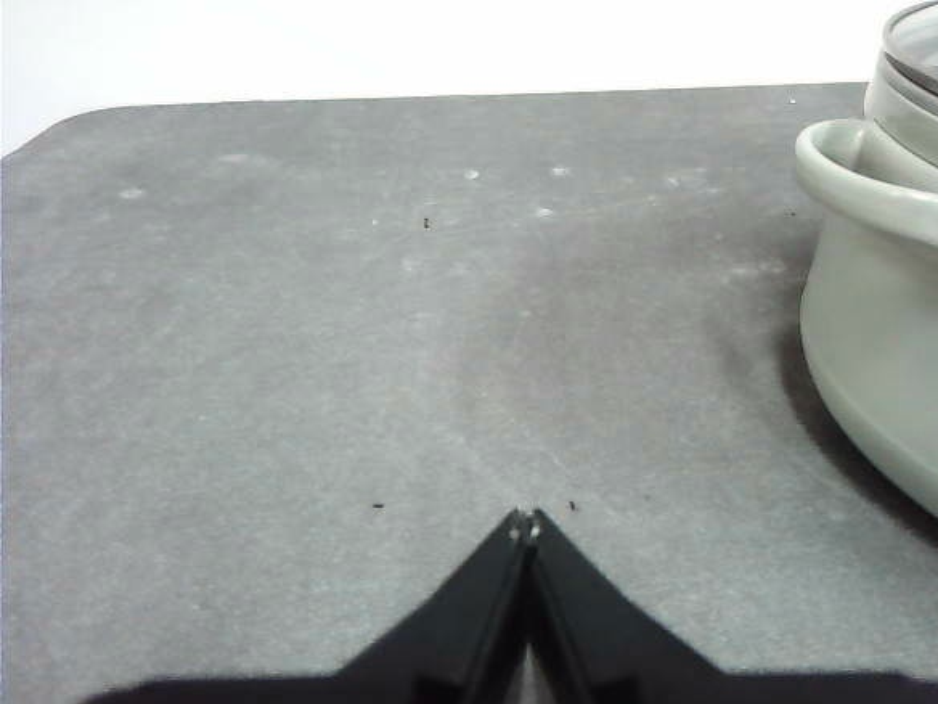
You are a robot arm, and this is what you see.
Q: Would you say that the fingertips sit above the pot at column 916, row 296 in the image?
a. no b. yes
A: a.
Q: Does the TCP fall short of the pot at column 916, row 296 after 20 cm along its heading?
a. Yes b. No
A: b.
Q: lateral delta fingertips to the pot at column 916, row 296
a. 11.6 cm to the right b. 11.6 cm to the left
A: a.
